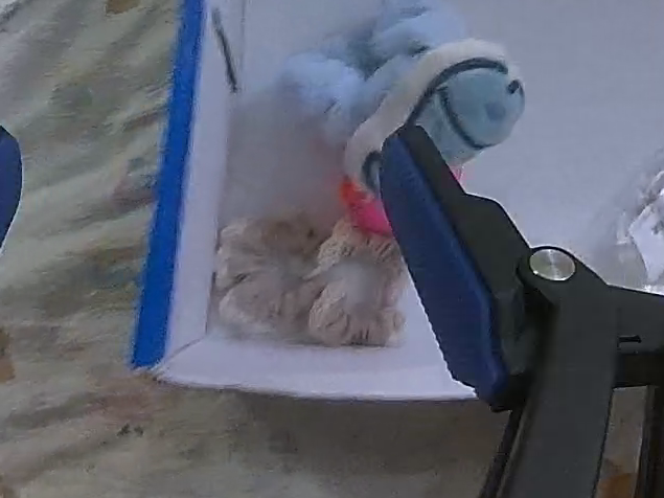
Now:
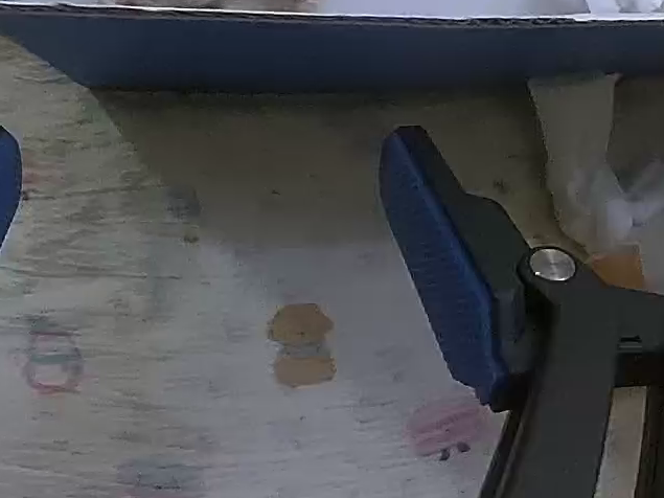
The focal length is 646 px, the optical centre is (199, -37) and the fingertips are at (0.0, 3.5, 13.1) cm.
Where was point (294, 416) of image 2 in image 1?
out of view
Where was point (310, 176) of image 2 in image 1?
[390, 421]
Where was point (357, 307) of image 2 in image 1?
out of view
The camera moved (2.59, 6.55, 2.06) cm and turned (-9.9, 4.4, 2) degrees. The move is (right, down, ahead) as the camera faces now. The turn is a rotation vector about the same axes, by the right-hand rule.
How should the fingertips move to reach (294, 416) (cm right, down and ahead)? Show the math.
Match in image 1: out of view, so can't triangulate
Estimated depth ≈ 16.4 cm
Right of the camera ≈ 3.0 cm
Down from the camera ≈ 14.2 cm
From the fingertips = (right, down, depth) − fingertips = (3.0, 14.2, 16.4) − (0.0, 3.5, 13.1) = (3.0, 10.7, 3.3) cm
Would the fingertips close on that exact spot? no
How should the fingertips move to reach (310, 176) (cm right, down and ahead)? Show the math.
Match in image 1: (390, 421)
Lens distortion: too large to triangulate
Estimated depth ≈ 20.7 cm
Right of the camera ≈ 3.7 cm
Down from the camera ≈ 7.2 cm
From the fingertips = (right, down, depth) − fingertips = (3.7, 7.2, 20.7) − (0.0, 3.5, 13.1) = (3.7, 3.7, 7.6) cm
Would the fingertips close on that exact spot? no
